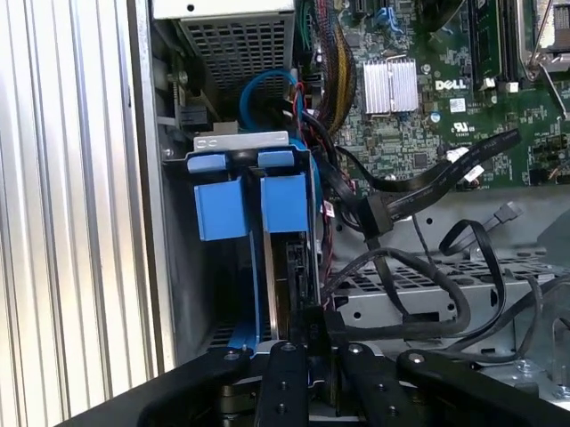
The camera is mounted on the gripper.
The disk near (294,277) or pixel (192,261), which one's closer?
Looks like the disk near (294,277).
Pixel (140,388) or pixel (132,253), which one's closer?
Looks like pixel (140,388).
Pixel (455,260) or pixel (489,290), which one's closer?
Looks like pixel (489,290).
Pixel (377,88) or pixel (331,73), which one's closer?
Looks like pixel (331,73).
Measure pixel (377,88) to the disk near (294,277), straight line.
Roughly 0.197 m.
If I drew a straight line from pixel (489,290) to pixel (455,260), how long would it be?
They're about 0.085 m apart.
